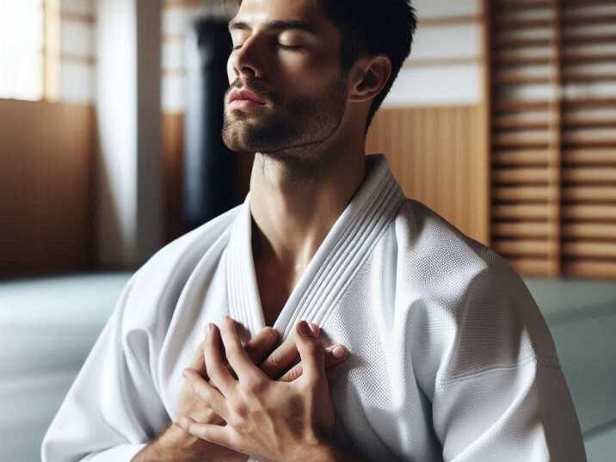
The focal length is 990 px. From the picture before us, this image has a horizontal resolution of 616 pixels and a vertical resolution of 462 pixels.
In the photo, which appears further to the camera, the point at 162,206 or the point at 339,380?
the point at 162,206

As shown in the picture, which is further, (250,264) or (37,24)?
(37,24)

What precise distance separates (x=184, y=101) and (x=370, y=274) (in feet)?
34.9

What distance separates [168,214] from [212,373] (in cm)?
1094

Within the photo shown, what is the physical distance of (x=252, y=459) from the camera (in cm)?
139

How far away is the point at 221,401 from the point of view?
1338 mm

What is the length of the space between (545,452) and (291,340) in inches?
14.1

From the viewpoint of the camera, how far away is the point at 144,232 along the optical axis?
1128cm

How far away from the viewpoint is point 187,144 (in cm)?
1114

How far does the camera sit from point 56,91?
10852 mm

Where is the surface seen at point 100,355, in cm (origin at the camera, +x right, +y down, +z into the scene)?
(-33, 20, 157)

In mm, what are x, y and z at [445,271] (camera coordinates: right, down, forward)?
(180, 53, 1300)

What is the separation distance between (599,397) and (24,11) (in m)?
7.85

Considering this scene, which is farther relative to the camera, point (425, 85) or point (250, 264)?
point (425, 85)

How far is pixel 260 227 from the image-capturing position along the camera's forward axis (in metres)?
1.50

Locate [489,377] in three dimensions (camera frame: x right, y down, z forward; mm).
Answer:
(231, 187, 1266)

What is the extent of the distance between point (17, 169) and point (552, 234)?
5655mm

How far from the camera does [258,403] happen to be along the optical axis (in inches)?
51.2

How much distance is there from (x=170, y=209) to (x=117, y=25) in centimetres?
232

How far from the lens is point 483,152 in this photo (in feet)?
34.6

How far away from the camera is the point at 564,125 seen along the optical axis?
10.2 meters
